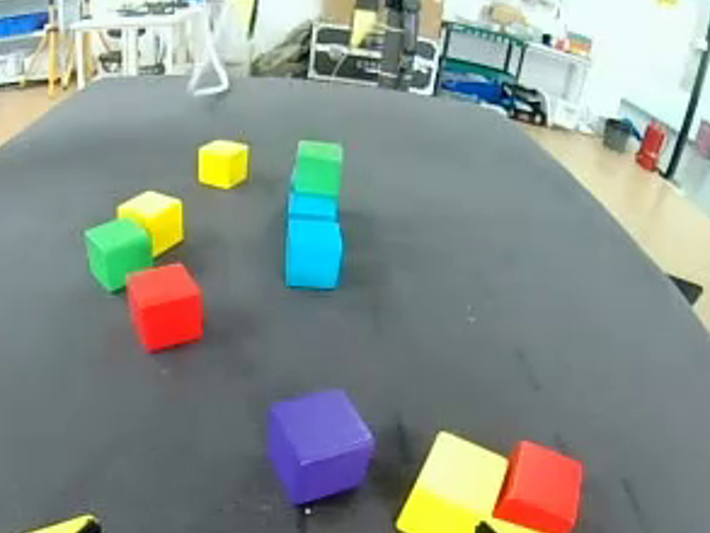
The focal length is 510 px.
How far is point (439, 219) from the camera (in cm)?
39.4
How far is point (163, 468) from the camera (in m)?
0.199
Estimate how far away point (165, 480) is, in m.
0.195
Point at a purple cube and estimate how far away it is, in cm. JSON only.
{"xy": [323, 439], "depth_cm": 18.0}
